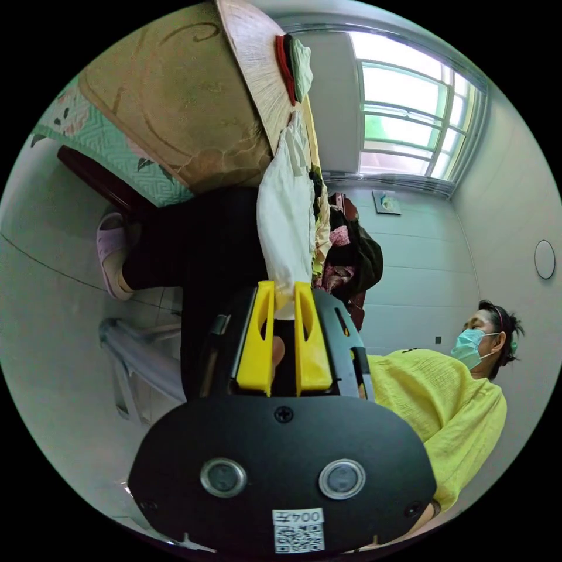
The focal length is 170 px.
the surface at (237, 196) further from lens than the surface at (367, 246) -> No
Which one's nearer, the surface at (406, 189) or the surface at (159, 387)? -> The surface at (159, 387)
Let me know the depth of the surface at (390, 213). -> 215.6 cm
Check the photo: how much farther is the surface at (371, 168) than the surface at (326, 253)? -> 116.3 cm
